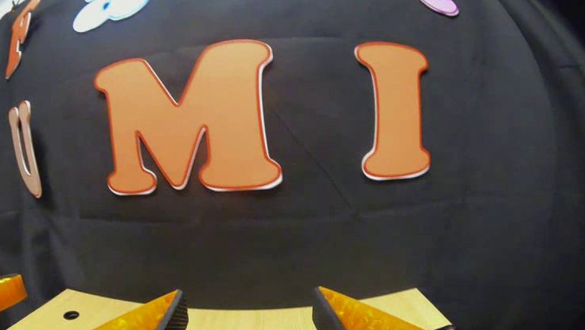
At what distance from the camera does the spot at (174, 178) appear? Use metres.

0.454 m

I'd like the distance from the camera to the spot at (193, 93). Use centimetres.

42.7 cm

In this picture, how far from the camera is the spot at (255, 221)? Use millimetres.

495 mm

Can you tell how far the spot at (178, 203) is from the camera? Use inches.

18.5 in

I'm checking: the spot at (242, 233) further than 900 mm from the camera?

no

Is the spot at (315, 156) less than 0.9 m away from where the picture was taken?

yes

